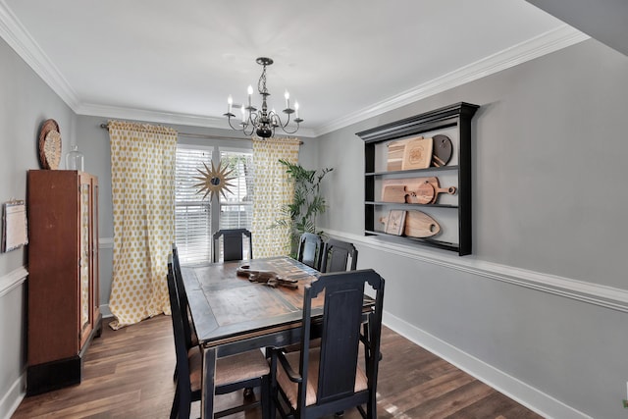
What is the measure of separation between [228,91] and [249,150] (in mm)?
1469

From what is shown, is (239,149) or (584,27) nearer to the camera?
(584,27)

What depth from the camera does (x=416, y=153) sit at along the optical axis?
3.13 metres

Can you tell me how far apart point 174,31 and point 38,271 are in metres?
2.10

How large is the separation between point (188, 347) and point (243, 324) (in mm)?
599

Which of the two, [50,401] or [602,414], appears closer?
[602,414]

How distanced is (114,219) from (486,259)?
4.07 m

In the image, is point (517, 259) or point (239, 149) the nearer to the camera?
point (517, 259)

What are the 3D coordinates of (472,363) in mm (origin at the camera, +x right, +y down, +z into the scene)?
(1357, 1319, 2695)

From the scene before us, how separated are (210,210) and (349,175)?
2029mm

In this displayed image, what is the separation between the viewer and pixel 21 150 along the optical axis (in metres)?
2.32

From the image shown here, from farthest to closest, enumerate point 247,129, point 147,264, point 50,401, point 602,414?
point 247,129
point 147,264
point 50,401
point 602,414

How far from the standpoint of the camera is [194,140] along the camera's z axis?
171 inches

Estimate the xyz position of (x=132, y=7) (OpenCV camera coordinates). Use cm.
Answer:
(-104, -116, 180)

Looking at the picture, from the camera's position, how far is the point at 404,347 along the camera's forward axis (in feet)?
10.3

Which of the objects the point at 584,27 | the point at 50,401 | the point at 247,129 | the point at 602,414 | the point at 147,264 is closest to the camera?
the point at 584,27

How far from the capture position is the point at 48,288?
248cm

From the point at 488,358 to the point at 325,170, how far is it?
3.15 m

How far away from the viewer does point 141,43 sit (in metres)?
2.23

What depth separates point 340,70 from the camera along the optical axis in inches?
106

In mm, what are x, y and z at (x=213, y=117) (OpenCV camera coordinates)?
(-1375, -1261, 4305)

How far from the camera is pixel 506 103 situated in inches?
95.3

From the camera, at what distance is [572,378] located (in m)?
2.06
